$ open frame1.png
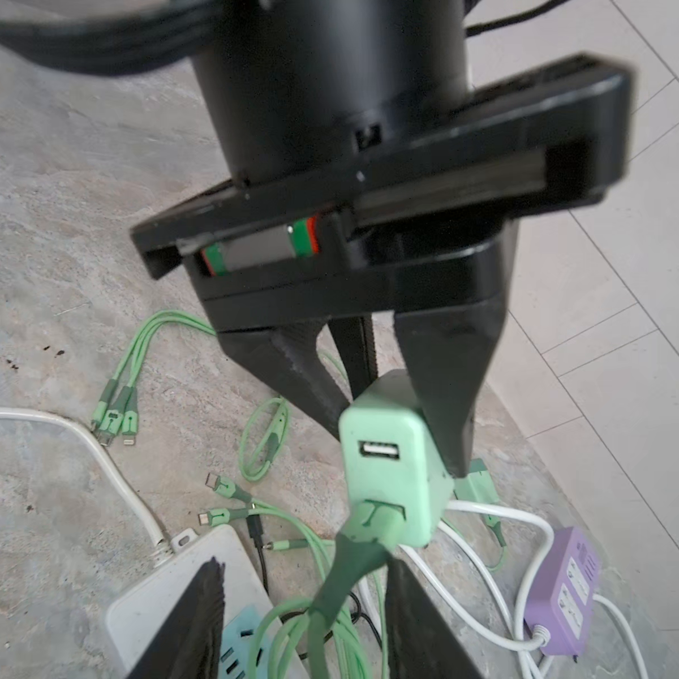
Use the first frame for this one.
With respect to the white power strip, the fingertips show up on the right side of the frame.
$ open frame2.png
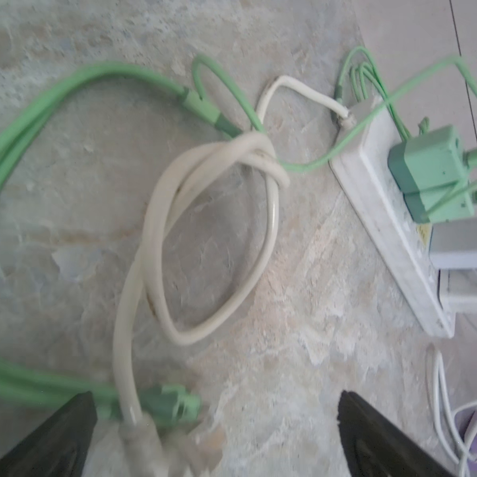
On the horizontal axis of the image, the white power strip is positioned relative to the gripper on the right.
